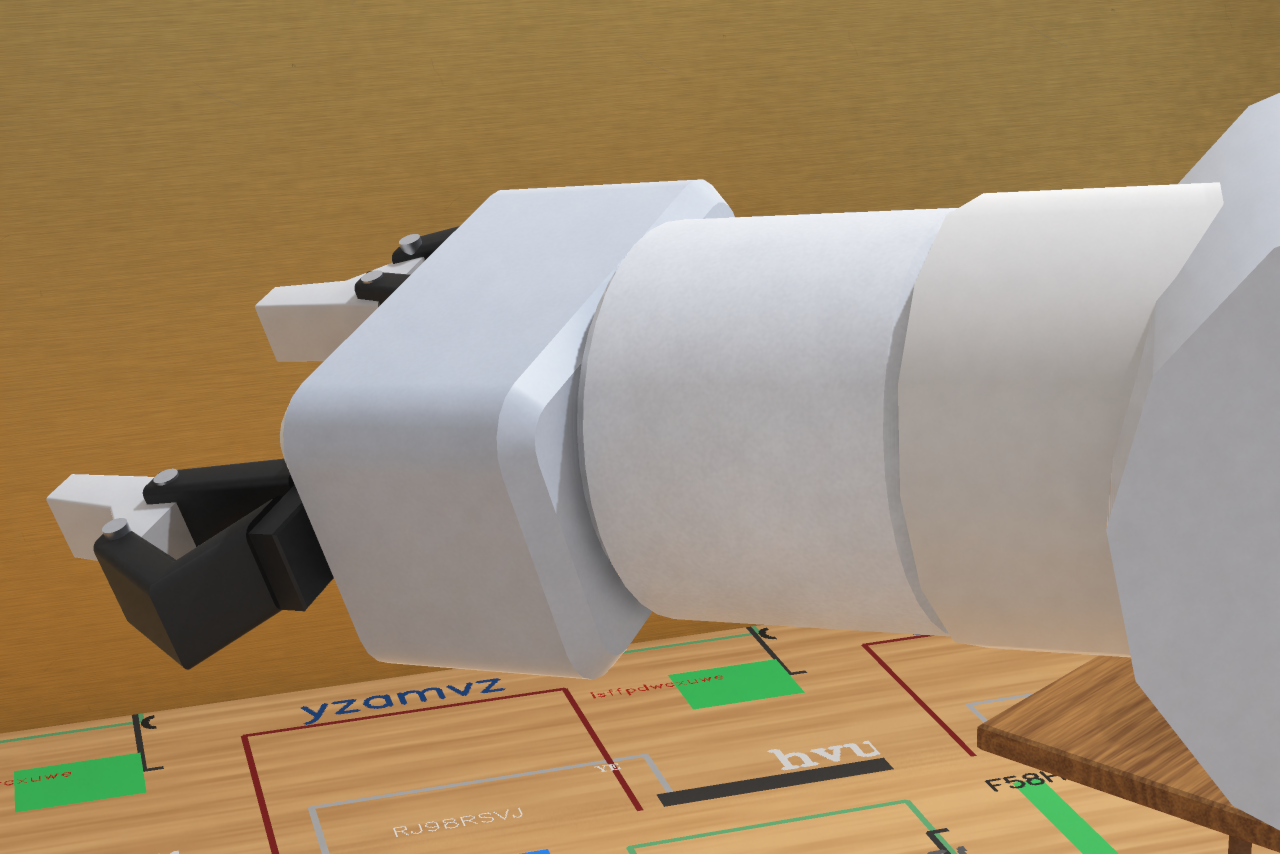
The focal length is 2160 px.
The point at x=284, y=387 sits thirty-three inches from the camera.
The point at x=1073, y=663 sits thirty-four inches from the camera.
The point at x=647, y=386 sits thirteen inches from the camera.
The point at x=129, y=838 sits thirty inches from the camera.
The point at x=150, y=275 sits thirty-two inches from the camera.
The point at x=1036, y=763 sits twenty-three inches from the camera.
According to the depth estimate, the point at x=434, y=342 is fourteen inches from the camera.
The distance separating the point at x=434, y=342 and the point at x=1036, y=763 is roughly eleven inches.
